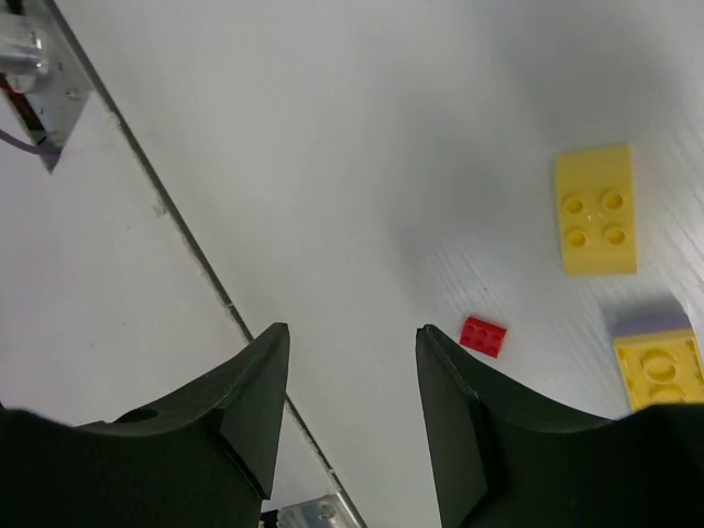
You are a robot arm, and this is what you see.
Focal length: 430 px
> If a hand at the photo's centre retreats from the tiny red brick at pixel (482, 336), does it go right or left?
Left
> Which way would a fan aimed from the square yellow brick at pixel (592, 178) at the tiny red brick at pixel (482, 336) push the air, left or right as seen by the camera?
Left
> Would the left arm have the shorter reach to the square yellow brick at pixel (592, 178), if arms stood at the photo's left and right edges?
No
